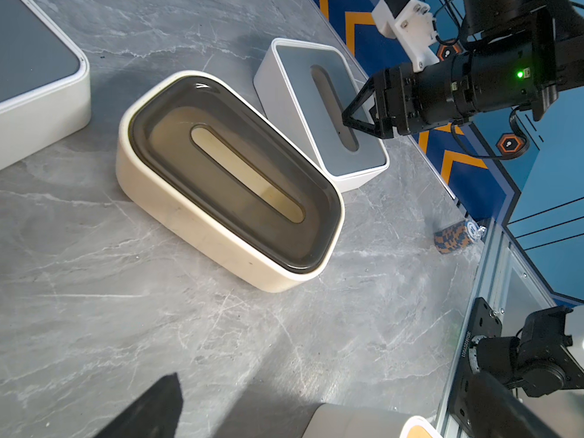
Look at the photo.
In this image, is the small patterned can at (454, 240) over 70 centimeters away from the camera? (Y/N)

N

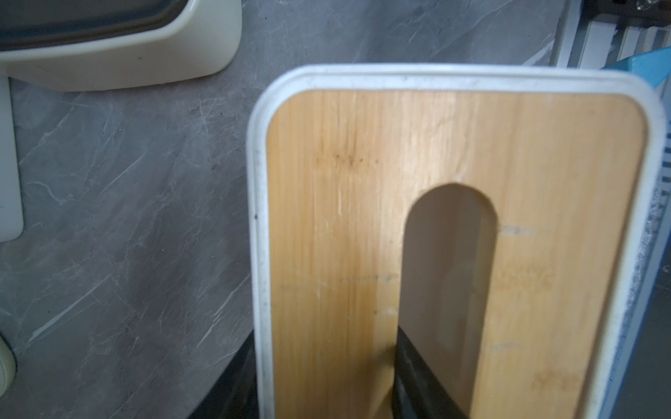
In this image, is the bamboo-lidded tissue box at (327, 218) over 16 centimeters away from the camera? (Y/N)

N

